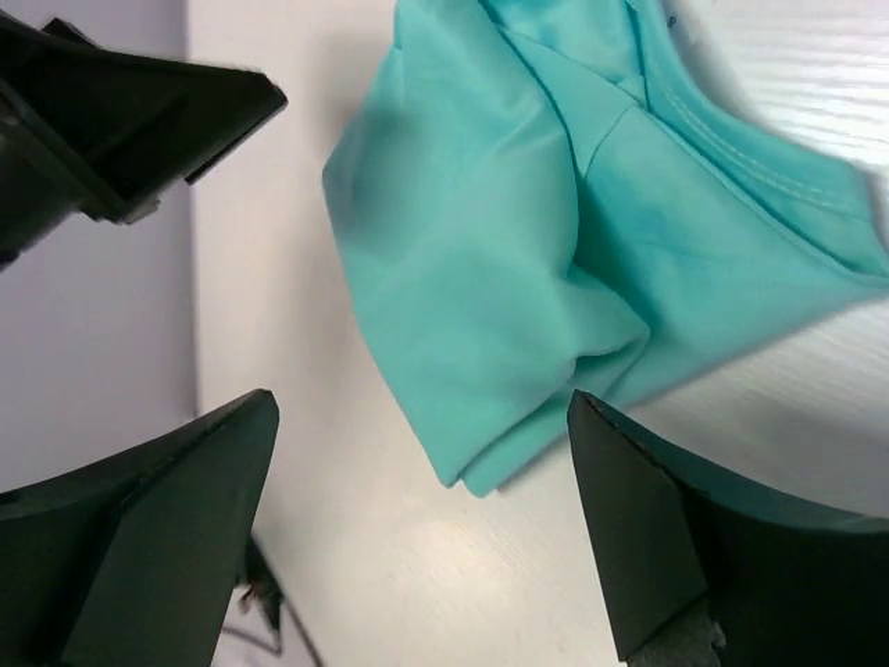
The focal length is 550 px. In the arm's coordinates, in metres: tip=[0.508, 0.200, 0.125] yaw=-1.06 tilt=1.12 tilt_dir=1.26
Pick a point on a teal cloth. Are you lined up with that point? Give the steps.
Teal cloth: pixel (557, 223)
Spot straight below the gripper: (629, 364)
Error right in the image ≈ -0.020 m
Error up in the image ≈ 0.052 m
Image right, in the arm's axes = (cos(yaw), sin(yaw)) = (cos(-1.06), sin(-1.06)) = (0.489, -0.872)
Image up, in the arm's axes = (-sin(yaw), cos(yaw)) = (0.872, 0.489)
Move = error right × image right + error up × image up = -0.020 × (0.489, -0.872) + 0.052 × (0.872, 0.489) = (0.036, 0.043) m
Goal = tip + move = (0.508, 0.200) + (0.036, 0.043) = (0.544, 0.243) m
Distance to move = √(0.036² + 0.043²) = 0.056 m
Lined up (within 0.02 m)? 0.056 ≥ 0.02, so no
